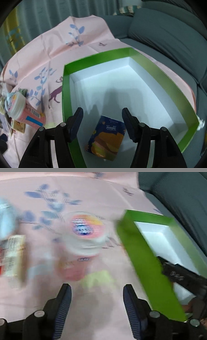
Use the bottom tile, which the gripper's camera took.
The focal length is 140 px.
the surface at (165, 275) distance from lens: 20 cm
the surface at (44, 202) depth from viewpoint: 33 cm
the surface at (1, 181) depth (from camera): 32 cm
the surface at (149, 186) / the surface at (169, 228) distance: 51 cm
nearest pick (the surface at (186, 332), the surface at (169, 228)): The surface at (186, 332)
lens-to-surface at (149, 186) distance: 78 cm
